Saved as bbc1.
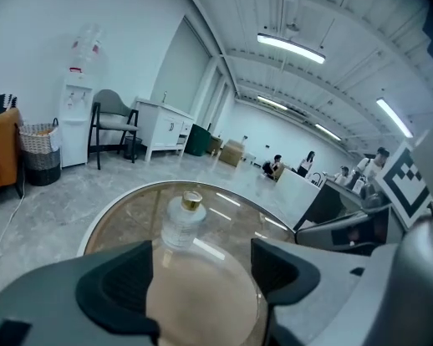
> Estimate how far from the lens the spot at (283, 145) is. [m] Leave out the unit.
5.21
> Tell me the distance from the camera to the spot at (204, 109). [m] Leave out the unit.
3.84
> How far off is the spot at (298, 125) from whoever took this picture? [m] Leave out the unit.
4.91
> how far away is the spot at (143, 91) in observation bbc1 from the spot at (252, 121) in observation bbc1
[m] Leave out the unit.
4.84
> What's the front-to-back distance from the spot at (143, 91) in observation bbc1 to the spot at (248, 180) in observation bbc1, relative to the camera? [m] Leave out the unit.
1.38
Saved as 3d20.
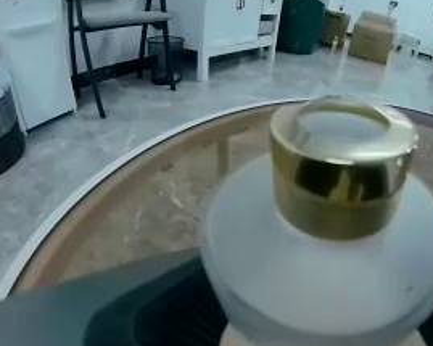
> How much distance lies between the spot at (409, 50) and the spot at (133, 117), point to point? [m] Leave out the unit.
5.58
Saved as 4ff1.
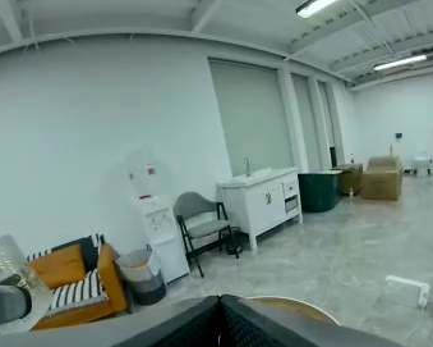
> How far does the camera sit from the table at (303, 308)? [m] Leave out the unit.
0.59
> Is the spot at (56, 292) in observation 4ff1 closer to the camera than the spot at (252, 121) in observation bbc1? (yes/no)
yes
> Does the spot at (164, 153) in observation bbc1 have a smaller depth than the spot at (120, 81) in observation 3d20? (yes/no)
no
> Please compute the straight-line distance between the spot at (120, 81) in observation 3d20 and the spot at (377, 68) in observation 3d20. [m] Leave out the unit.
2.65
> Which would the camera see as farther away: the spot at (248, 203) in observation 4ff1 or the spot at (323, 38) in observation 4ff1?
spot at (323, 38) in observation 4ff1
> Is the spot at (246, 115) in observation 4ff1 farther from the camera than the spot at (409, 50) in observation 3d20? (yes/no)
no
